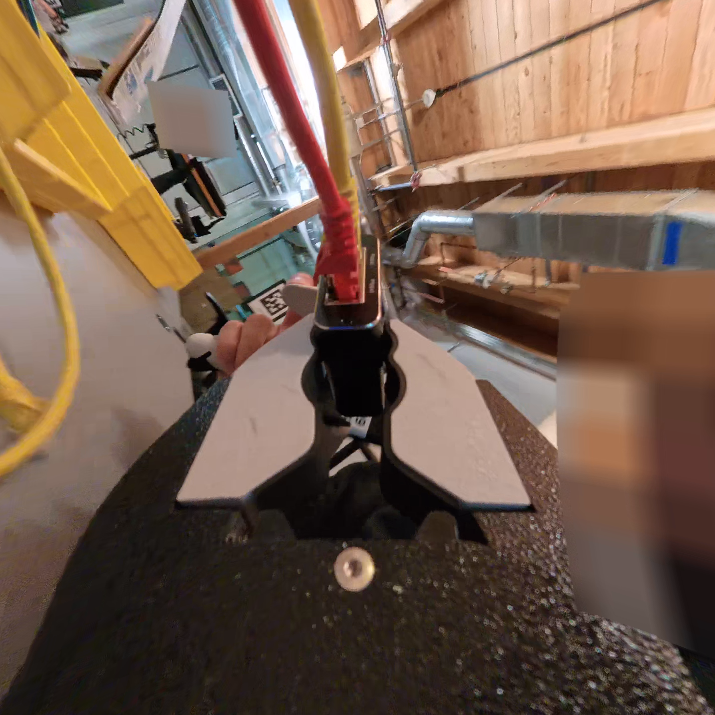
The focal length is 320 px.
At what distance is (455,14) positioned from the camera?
2.479 metres

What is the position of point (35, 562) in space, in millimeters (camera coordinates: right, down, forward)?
(-125, 79, 127)

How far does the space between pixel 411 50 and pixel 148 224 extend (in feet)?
12.015

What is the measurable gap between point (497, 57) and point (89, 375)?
3.415m

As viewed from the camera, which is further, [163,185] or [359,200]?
[359,200]

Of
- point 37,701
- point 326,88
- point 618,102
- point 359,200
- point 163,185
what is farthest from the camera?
point 359,200

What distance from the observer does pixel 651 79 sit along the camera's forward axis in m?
1.814

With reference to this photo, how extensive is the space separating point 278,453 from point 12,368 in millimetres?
198

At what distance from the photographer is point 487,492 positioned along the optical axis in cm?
6.5

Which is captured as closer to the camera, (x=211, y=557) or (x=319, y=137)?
(x=211, y=557)

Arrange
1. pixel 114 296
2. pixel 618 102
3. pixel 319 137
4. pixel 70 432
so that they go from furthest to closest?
pixel 319 137
pixel 618 102
pixel 114 296
pixel 70 432

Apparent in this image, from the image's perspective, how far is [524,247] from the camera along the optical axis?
7.159 ft

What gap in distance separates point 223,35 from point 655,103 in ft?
18.804

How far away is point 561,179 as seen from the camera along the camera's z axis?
2435 mm

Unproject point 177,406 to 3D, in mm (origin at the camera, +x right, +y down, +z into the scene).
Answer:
(-204, 56, 366)

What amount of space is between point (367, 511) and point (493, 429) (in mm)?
348

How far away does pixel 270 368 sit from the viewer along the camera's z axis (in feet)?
0.315

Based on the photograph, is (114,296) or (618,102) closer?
(114,296)

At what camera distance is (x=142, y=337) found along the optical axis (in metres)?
0.397

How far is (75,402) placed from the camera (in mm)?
206

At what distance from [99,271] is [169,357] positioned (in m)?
0.132

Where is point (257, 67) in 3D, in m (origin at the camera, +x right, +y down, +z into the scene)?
(-1.448, -4.180, 4.510)

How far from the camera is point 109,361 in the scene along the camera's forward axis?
278 mm
